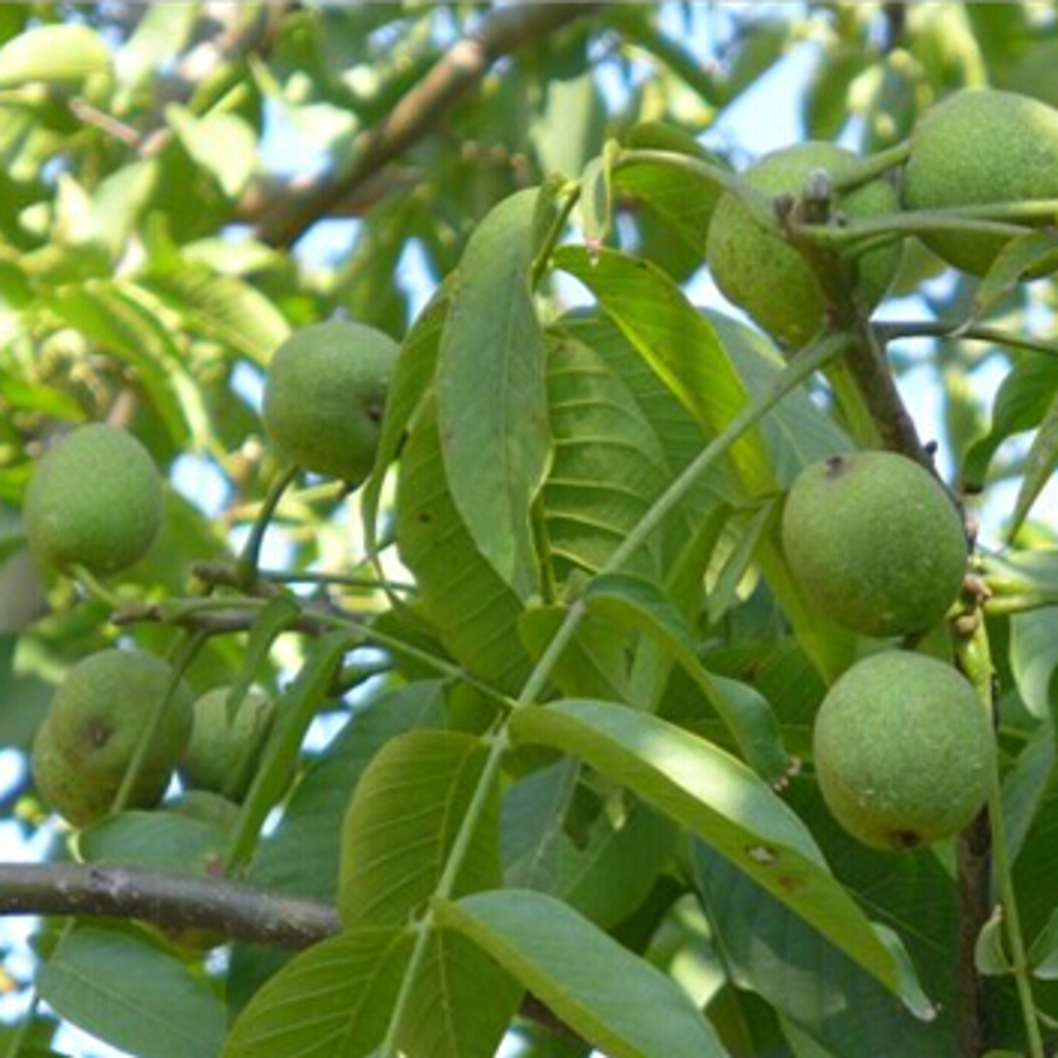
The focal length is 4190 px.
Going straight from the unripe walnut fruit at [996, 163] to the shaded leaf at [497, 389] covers 13.4cm.
